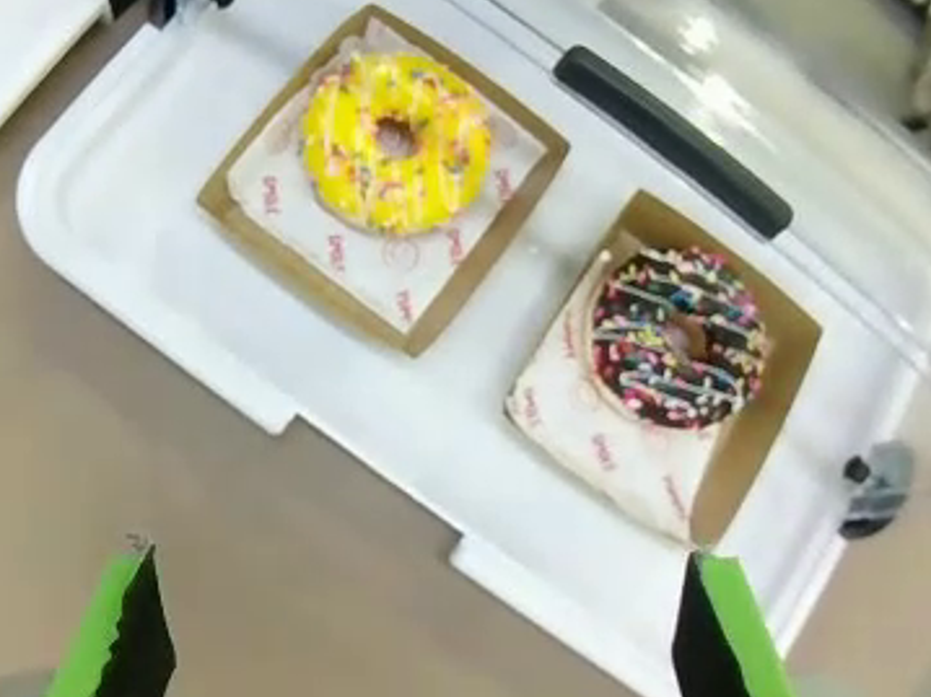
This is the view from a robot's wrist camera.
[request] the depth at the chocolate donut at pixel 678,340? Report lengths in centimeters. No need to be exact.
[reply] 45 cm
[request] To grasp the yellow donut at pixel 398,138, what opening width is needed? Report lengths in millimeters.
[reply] 90 mm
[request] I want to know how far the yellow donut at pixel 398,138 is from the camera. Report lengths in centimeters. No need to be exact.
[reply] 47 cm
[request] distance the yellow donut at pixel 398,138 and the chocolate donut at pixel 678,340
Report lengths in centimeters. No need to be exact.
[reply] 17 cm
